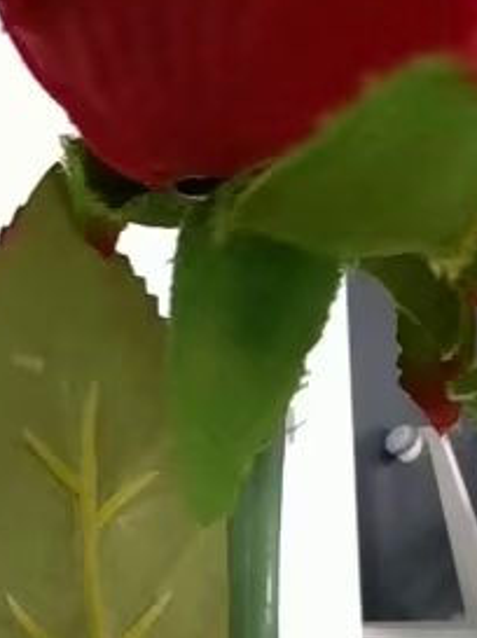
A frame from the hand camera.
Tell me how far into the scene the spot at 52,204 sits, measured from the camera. 8.7 centimeters
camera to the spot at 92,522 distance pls 8.1 centimeters
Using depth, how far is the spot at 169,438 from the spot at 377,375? 157.8 centimeters
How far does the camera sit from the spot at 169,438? 8.2 centimeters
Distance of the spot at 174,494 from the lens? 8.2 centimeters
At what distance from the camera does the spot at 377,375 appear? 163.7 centimeters
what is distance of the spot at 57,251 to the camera 8.6 centimeters
